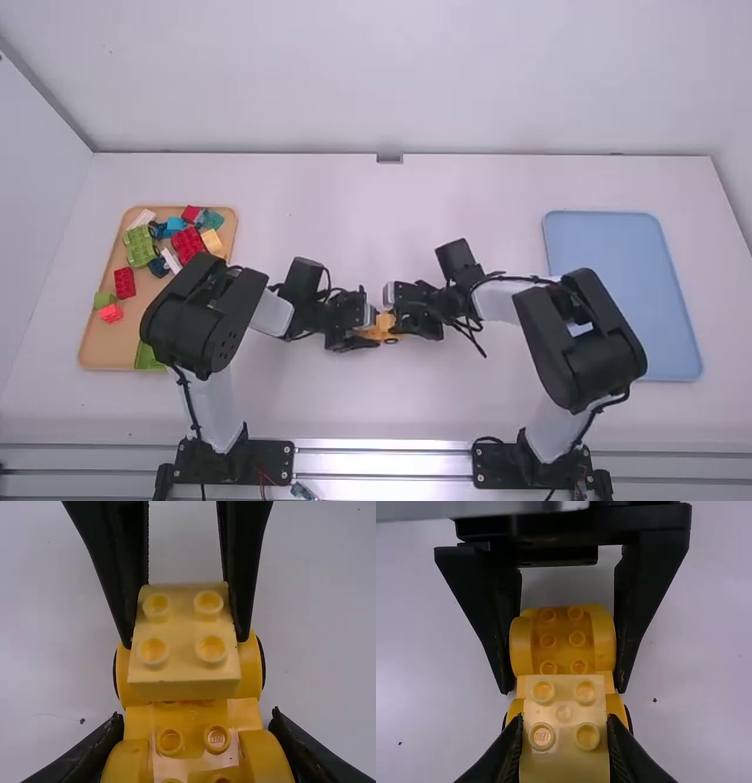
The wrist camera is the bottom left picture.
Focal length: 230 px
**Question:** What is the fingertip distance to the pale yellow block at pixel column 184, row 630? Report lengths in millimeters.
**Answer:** About 44 mm from the pale yellow block at pixel column 184, row 630.

